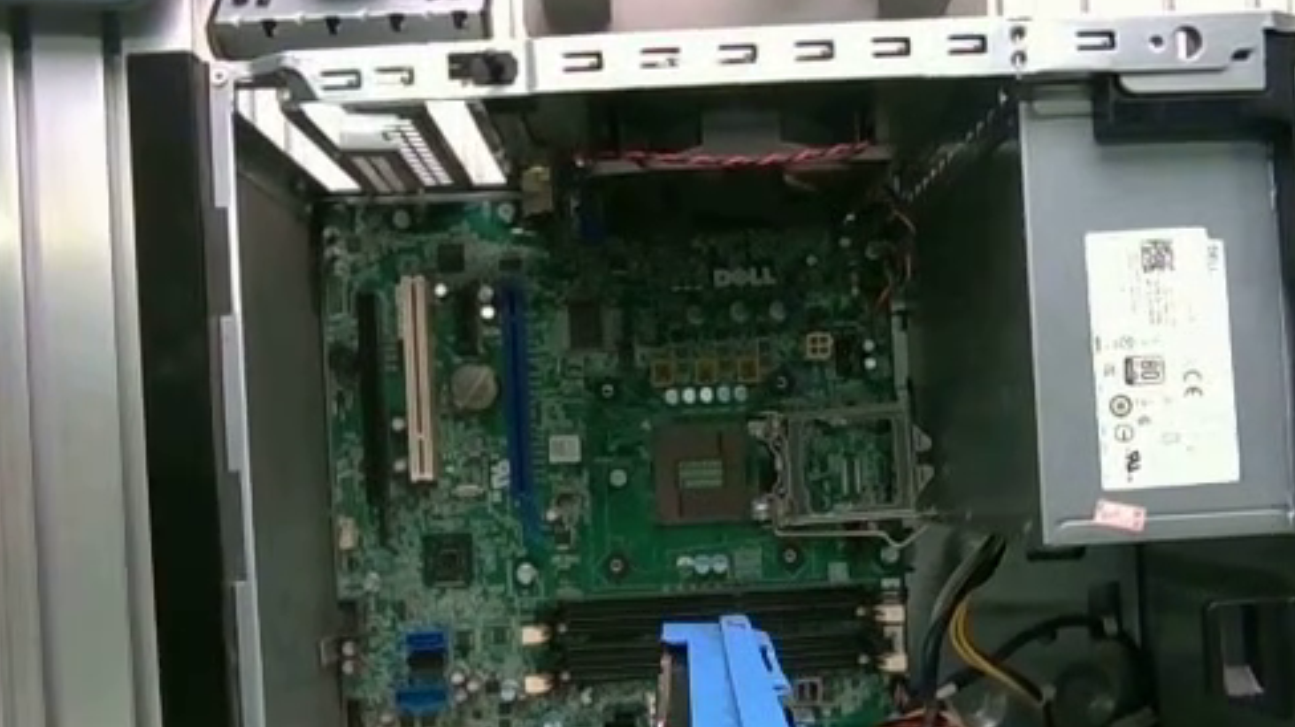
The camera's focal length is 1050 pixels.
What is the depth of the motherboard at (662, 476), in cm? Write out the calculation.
Actual size ≈ 24.7 cm
Edges: (332, 483), (921, 472)
Size in pixels = sqrt((921 - 332)^2 + (483 - 472)^2) = 589 px
Distance from the camera = focal length * actual size / size in pixels = 1050 * 24.7 / 589 = 44.0 cm
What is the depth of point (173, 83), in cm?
29.2
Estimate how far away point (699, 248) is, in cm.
45.1
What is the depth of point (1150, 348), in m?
0.315
